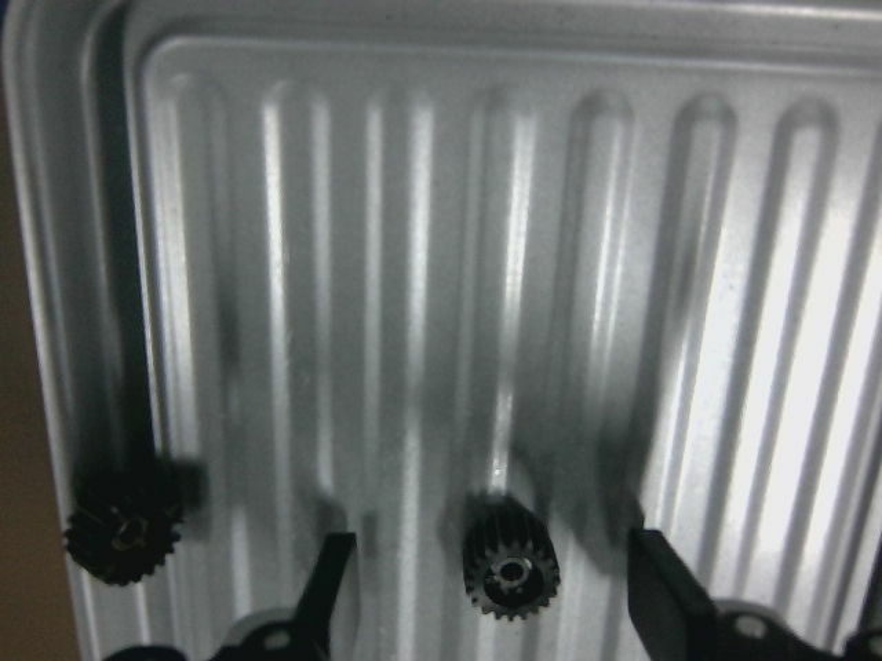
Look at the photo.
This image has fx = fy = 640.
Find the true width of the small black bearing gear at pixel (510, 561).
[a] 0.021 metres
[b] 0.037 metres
a
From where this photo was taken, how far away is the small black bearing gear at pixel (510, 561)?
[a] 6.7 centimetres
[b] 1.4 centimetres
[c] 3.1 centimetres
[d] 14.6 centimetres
d
